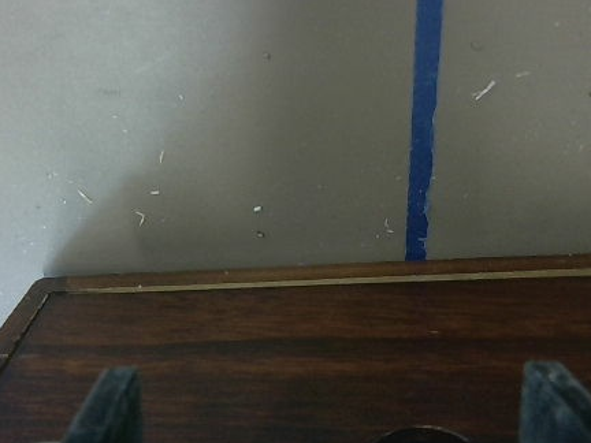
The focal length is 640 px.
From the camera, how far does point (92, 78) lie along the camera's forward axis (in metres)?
0.26

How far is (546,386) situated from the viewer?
0.424 feet

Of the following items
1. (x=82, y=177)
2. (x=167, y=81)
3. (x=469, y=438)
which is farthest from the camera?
(x=82, y=177)

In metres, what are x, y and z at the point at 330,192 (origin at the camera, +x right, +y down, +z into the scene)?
(0.015, -0.013, 0.276)

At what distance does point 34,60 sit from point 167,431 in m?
0.15

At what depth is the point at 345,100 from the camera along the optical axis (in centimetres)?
25.5

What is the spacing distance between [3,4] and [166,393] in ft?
0.53

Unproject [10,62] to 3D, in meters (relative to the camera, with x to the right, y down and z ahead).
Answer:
(-0.115, -0.064, 0.255)

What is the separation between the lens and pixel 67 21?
24.5cm

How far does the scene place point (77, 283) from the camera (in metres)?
0.30

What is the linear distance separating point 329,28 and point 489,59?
0.06 m

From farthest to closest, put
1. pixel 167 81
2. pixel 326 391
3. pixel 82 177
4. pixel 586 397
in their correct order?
pixel 82 177, pixel 167 81, pixel 326 391, pixel 586 397

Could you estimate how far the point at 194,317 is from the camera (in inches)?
10.62

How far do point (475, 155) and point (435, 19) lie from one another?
5.9cm

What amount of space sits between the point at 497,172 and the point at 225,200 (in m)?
0.12

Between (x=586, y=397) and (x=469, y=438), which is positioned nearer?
(x=586, y=397)

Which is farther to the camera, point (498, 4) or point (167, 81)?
point (167, 81)

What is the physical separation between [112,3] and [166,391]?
0.483 ft

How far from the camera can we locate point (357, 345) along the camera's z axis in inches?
9.74

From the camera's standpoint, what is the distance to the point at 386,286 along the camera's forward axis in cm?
27.6

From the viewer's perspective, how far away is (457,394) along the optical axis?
0.732 feet

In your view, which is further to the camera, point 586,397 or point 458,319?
point 458,319

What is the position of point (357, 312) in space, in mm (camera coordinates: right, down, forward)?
(25, 37, 263)
